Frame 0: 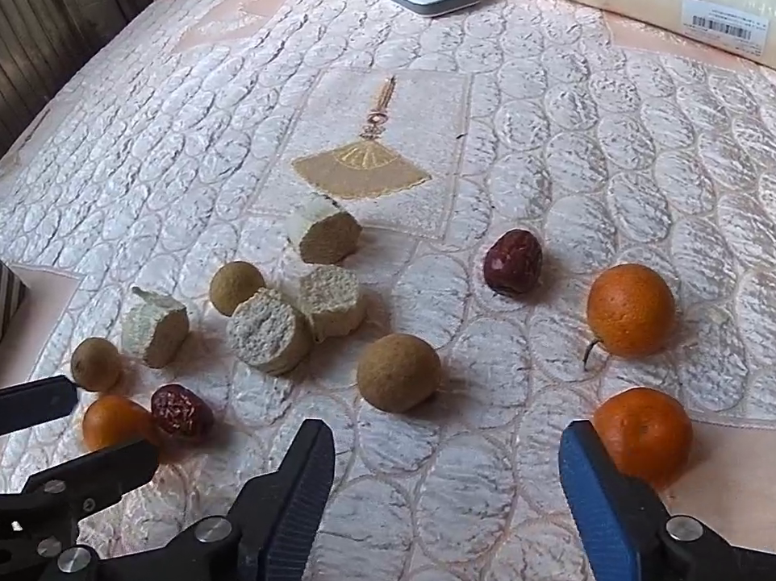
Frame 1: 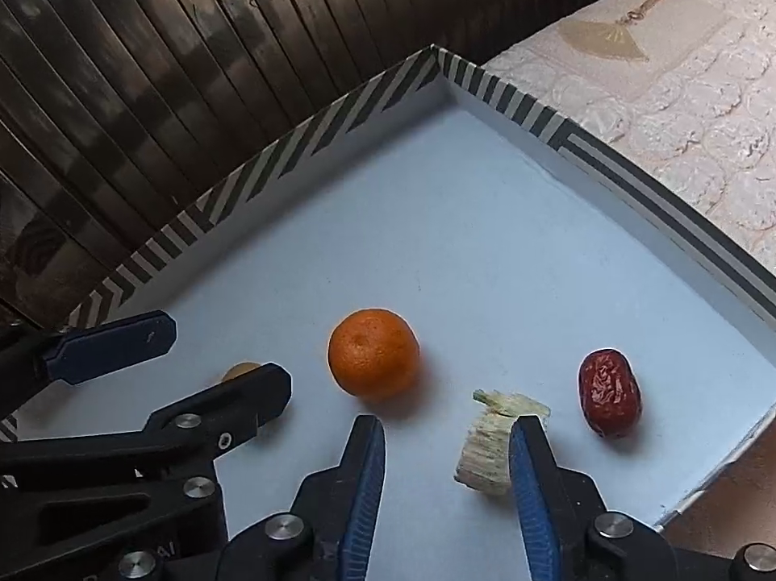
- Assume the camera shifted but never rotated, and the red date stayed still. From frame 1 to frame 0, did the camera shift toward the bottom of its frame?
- Yes
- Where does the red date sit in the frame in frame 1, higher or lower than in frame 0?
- Lower
